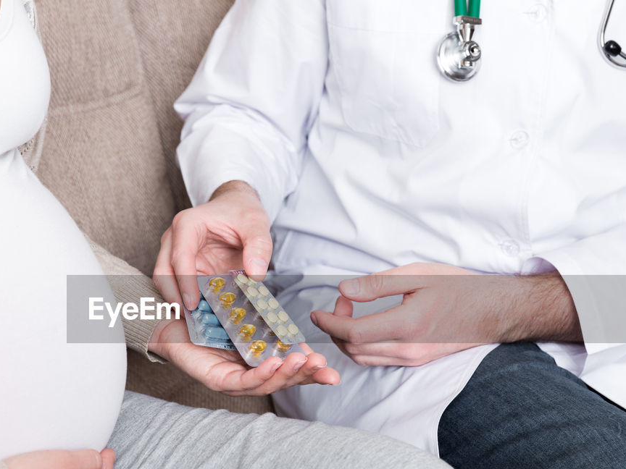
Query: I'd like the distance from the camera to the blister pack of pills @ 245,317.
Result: 89.2 centimetres
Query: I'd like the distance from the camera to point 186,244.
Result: 93.4 centimetres
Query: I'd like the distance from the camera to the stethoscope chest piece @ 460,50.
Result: 100.0 centimetres
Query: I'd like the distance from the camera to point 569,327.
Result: 97.8 centimetres
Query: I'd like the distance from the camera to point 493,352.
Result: 99.0 centimetres
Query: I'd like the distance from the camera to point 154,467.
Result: 87.9 centimetres
